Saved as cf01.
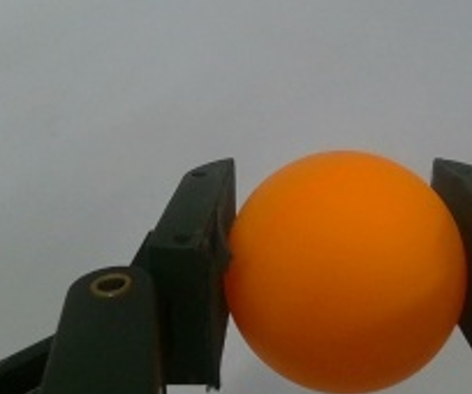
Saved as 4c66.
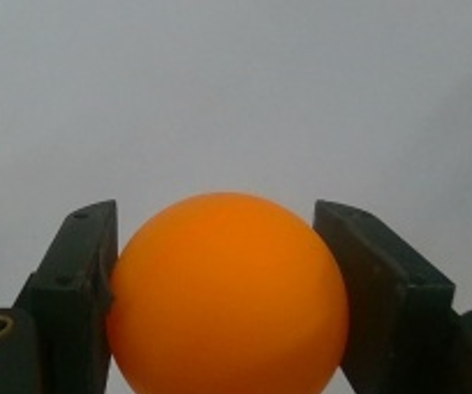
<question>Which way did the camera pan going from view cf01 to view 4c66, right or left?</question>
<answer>right</answer>
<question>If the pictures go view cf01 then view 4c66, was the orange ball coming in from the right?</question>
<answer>yes</answer>
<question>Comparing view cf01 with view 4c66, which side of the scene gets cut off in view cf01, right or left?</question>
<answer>right</answer>
